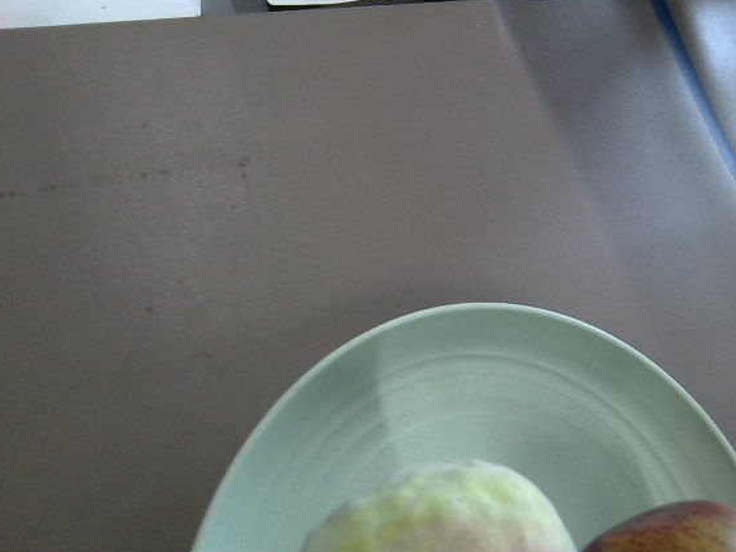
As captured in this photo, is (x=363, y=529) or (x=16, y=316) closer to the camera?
(x=363, y=529)

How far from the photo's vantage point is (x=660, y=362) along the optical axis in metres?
0.28

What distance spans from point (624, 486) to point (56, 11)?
392 mm

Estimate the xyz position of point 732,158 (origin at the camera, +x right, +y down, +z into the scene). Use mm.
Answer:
(213, -69, 345)

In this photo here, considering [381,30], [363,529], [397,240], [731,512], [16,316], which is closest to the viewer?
[363,529]

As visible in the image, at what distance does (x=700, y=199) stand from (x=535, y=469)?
187 millimetres

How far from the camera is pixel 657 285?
299 mm

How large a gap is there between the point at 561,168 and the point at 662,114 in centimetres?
8.7

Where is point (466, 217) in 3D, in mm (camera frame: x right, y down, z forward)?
(47, -28, 284)

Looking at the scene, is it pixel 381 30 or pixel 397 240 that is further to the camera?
pixel 381 30

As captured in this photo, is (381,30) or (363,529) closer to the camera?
(363,529)

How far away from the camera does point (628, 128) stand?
33.1cm

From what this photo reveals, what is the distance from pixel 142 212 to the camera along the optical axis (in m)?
0.24

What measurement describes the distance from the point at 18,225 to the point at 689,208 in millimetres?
321

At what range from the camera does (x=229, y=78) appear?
0.28m

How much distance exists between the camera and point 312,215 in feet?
0.86

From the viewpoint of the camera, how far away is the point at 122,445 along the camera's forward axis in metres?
0.21

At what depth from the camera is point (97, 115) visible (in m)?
0.26

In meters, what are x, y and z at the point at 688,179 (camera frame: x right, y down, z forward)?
(0.178, -0.054, 0.330)

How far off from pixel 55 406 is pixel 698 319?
288 millimetres

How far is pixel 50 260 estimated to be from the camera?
0.23 meters

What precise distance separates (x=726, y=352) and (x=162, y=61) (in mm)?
302

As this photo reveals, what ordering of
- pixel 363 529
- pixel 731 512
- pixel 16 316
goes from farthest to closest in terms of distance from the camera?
pixel 16 316, pixel 731 512, pixel 363 529
